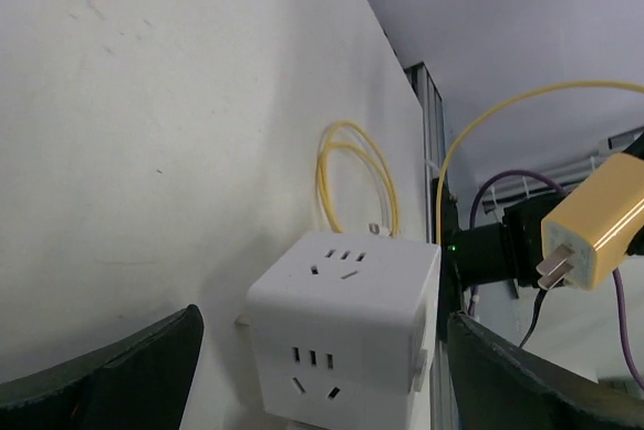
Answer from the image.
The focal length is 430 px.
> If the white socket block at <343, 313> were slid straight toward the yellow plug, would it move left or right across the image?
right
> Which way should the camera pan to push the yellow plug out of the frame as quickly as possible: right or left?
left
